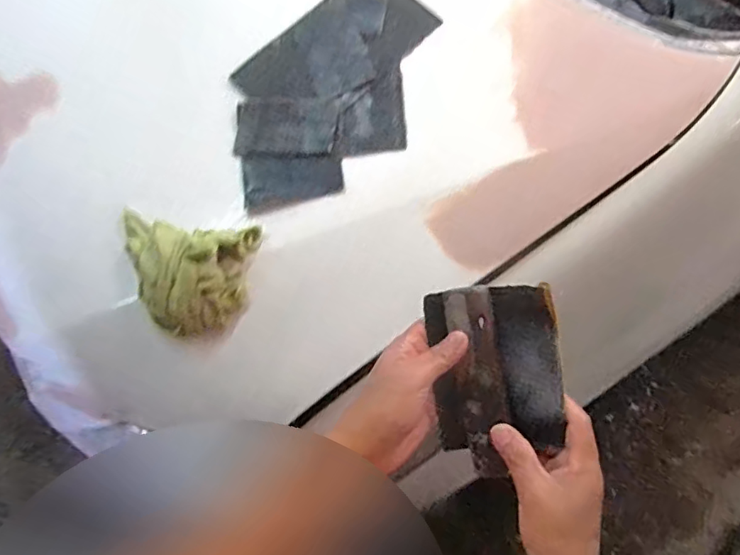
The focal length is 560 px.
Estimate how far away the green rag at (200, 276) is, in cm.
62.0
